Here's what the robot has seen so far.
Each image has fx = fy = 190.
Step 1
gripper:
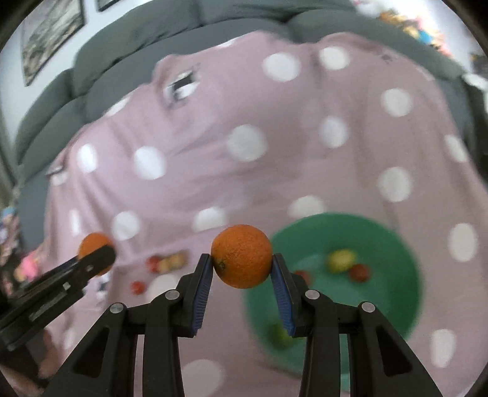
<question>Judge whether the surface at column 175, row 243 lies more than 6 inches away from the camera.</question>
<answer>yes</answer>
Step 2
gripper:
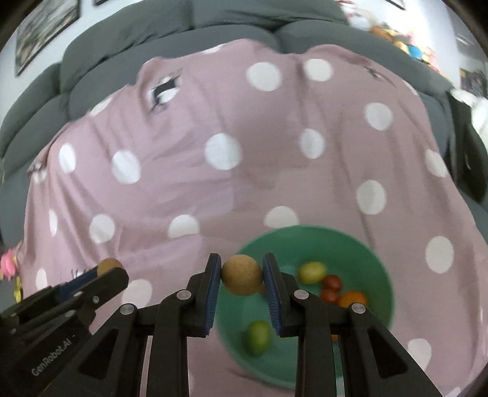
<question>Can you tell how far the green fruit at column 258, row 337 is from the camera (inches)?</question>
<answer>Approximately 7.1 inches.</answer>
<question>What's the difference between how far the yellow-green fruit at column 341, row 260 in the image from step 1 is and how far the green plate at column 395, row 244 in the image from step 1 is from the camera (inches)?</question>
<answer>The yellow-green fruit at column 341, row 260 in the image from step 1 sits 2.0 inches further back.</answer>
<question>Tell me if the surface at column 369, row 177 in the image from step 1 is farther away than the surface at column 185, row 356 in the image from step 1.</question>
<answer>yes</answer>
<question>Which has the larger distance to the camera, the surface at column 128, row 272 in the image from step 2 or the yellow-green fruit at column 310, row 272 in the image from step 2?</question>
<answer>Looks like the surface at column 128, row 272 in the image from step 2.</answer>
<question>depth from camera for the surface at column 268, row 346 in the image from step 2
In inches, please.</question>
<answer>About 7.0 inches from the camera.</answer>
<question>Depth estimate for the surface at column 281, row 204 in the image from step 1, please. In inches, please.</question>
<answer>Depth: 15.8 inches.</answer>
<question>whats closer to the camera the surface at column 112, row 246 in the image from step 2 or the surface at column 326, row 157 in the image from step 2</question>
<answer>It looks like the surface at column 112, row 246 in the image from step 2 is nearer.</answer>
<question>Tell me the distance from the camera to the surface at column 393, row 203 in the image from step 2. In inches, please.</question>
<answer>It's about 11.7 inches away.</answer>
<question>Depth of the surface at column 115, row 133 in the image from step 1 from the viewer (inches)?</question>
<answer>I'd say 13.3 inches.</answer>
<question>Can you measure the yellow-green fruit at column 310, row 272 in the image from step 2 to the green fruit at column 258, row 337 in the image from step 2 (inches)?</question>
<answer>Roughly 4.6 inches.</answer>
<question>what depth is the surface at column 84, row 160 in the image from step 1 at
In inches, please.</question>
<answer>13.8 inches or so.</answer>
